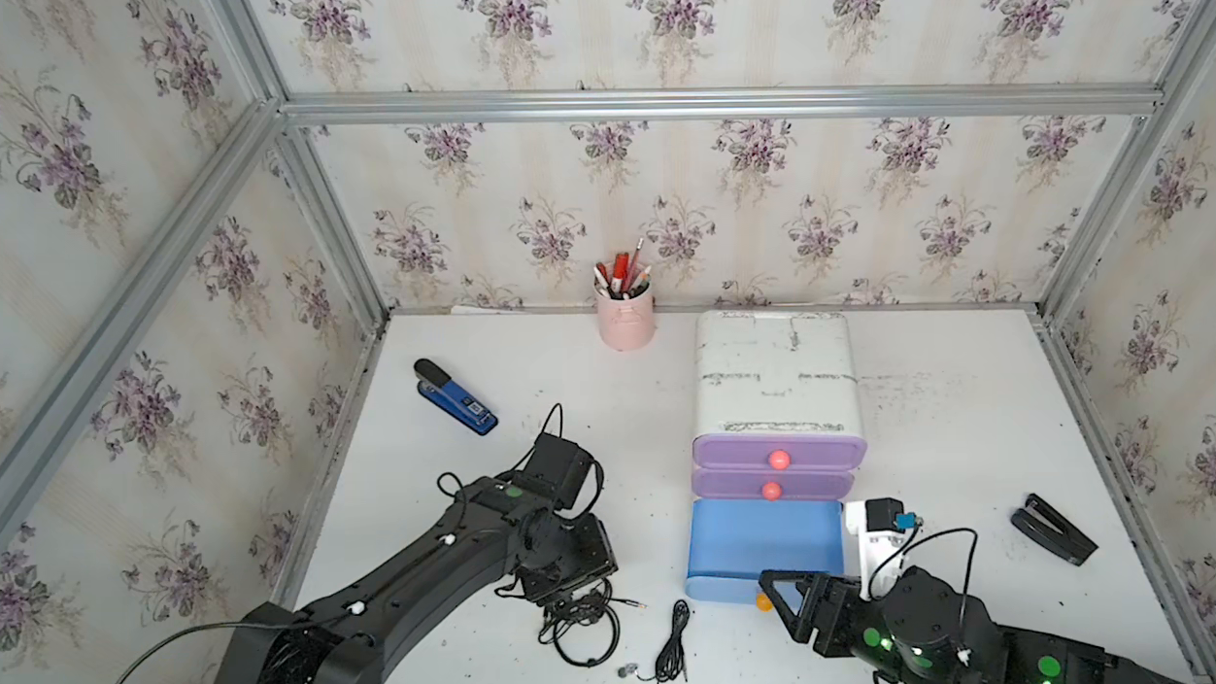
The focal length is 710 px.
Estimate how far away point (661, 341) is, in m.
1.193
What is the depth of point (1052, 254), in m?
1.197
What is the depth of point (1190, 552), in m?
0.957
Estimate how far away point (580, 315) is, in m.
1.248
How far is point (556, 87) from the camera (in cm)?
97.4
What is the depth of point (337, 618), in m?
0.461
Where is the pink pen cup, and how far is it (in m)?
(627, 325), 1.136 m
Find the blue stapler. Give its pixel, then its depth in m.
(435, 385), 1.072 m
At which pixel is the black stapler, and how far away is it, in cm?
(1038, 519), 95.3 cm
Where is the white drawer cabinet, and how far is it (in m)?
(758, 370), 0.850 m
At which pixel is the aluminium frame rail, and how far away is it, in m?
(612, 107), 0.981 m
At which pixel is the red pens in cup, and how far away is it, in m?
(620, 282), 1.135 m
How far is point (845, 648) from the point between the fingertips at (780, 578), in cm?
10.3
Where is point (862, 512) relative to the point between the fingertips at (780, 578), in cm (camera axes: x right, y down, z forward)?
6.9, -7.7, -5.7
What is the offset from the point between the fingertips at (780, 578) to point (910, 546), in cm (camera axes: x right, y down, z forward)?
10.4, -5.3, -8.9
